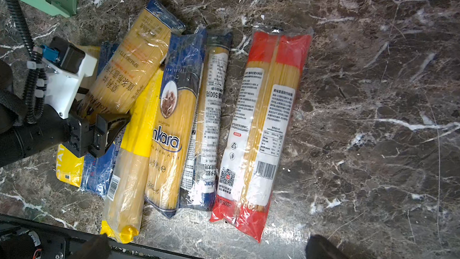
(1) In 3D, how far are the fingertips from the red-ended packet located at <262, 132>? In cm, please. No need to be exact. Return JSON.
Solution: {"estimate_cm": 21}
